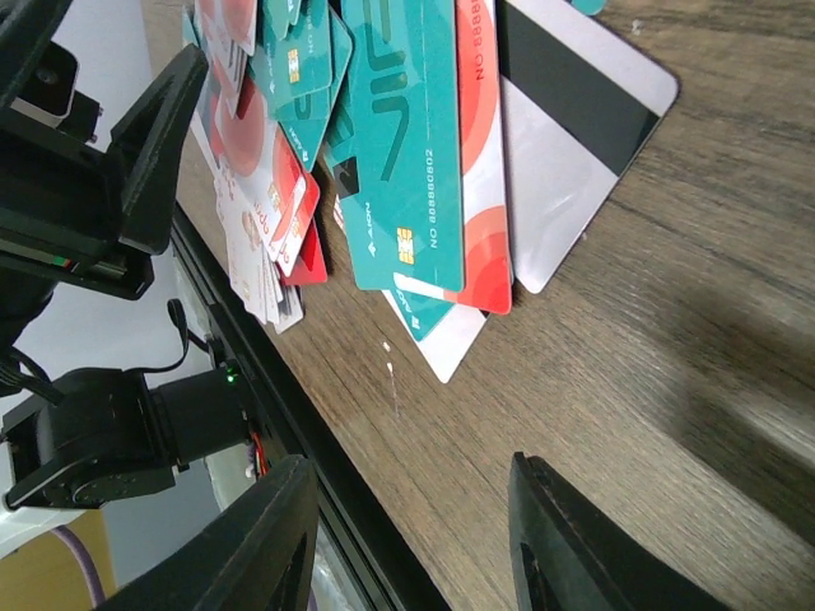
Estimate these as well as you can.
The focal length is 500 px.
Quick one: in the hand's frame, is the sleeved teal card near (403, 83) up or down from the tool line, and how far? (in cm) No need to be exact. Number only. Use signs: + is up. +7
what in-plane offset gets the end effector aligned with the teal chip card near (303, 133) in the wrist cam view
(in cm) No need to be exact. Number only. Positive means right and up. [-4, +5]
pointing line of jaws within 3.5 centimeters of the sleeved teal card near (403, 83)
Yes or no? no
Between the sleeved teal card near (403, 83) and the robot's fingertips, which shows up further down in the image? the robot's fingertips
